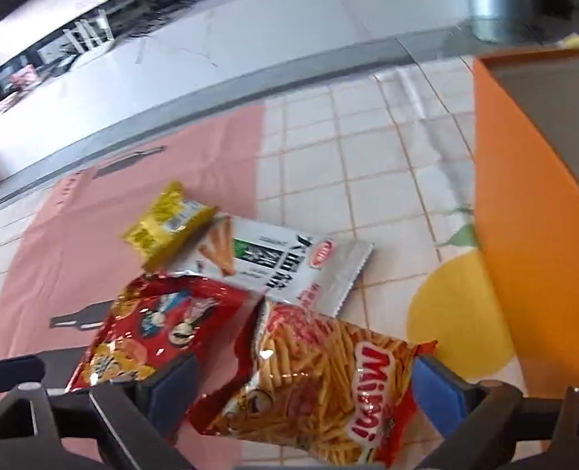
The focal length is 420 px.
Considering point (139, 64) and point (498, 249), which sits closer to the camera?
point (498, 249)

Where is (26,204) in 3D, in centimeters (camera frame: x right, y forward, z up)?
(-35.3, 48.4, 4.6)

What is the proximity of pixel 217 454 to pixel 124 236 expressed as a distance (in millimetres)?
216

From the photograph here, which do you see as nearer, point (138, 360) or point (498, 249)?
point (498, 249)

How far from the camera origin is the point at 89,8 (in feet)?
4.905

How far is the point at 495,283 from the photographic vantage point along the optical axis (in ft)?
0.704

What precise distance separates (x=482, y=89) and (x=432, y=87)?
22.1 cm

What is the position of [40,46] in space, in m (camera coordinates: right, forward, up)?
(-1.177, 1.585, 0.905)

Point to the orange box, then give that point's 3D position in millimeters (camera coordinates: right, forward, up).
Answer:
(554, 275), at (95, 129, -13)

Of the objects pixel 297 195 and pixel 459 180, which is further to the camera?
pixel 297 195

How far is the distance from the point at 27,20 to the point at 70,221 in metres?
1.741

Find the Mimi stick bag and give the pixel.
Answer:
(318, 398)

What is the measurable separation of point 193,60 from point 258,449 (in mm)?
1559

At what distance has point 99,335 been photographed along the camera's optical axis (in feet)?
0.802

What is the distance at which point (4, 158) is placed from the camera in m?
1.685

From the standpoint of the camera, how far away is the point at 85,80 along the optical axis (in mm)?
1489

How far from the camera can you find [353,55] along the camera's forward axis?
1416 millimetres

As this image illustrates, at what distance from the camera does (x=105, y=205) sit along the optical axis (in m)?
0.397

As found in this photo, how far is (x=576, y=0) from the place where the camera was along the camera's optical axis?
1327 millimetres
